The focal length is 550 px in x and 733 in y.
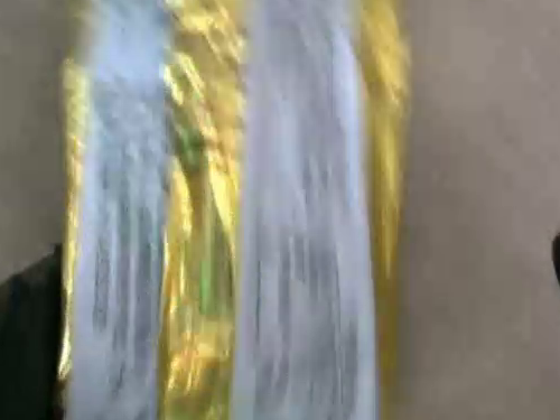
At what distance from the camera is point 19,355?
8.9 cm

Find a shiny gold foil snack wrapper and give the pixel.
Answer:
[222, 297]

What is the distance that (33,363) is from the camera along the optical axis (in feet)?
0.308

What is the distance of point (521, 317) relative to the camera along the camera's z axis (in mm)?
154

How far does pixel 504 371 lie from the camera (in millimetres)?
151

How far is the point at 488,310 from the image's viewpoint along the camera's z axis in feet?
0.503
